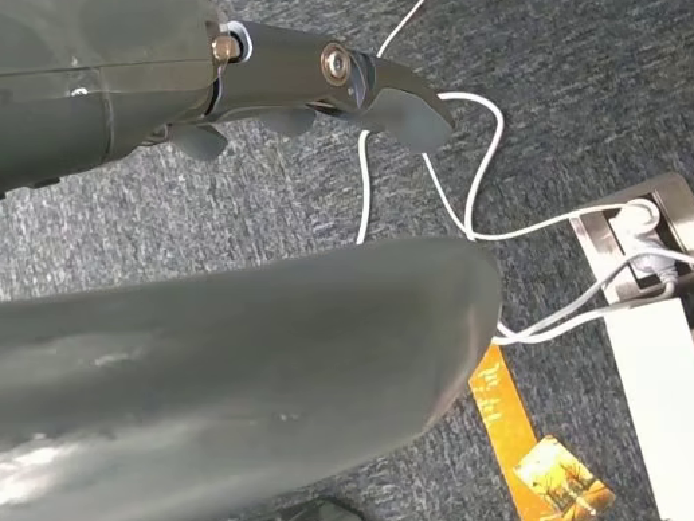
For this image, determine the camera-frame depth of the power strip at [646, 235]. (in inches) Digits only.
23.9
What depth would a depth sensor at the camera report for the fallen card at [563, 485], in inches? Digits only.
23.0
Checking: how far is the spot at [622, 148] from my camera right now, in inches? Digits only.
25.4
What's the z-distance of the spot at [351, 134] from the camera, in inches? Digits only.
27.5
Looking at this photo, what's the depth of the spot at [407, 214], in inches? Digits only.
26.1
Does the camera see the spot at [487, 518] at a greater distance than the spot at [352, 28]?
No
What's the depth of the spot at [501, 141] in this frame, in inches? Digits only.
26.1
